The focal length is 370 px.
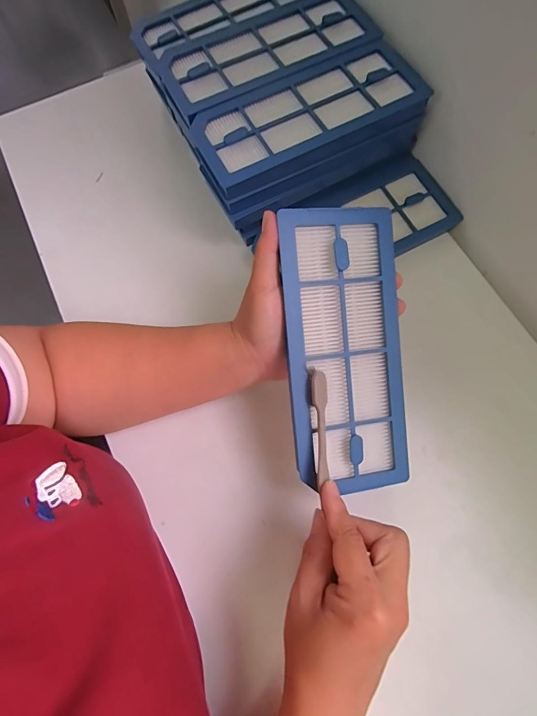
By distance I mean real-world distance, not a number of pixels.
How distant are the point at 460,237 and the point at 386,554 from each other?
331mm

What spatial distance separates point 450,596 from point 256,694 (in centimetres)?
39.2

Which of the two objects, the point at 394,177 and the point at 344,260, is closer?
the point at 344,260

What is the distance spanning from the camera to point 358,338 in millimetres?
276

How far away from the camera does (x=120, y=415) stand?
294mm

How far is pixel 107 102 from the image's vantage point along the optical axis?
18.40 inches

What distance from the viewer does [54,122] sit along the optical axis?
0.470 m

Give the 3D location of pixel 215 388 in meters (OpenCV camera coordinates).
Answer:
(-0.041, 0.024, 0.287)

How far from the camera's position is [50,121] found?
0.469 m

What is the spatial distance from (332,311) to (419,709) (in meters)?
0.698

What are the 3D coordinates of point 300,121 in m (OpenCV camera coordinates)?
(0.028, -0.212, 0.328)

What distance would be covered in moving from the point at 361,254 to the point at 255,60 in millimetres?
239

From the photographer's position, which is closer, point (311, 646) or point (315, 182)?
point (311, 646)

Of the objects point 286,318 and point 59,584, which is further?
point 286,318

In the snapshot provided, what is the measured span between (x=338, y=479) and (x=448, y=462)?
0.327 metres

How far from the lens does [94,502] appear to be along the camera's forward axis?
0.202 metres

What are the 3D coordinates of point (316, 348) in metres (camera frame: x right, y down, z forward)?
(0.035, -0.007, 0.266)

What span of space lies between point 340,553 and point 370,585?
22 mm

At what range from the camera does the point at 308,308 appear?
0.265 m

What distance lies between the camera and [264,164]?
30.5 centimetres

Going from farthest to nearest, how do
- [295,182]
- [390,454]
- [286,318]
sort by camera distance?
[295,182] → [390,454] → [286,318]

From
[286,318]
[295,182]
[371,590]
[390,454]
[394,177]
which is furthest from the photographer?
[394,177]

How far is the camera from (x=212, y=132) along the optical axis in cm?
32.9
